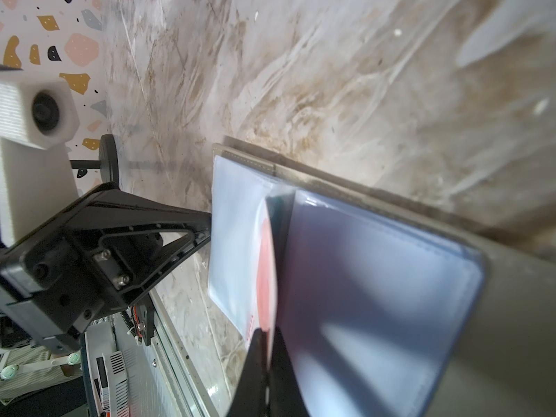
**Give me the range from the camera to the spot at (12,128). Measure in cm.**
10 centimeters

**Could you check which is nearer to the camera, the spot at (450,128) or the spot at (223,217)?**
the spot at (450,128)

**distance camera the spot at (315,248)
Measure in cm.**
9 centimeters

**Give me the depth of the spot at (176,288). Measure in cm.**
24 centimeters

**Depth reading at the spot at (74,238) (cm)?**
13 centimeters

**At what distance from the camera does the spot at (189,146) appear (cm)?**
19 centimeters

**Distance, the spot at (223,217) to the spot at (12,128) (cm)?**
11 centimeters

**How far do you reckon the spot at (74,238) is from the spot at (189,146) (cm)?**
10 centimeters

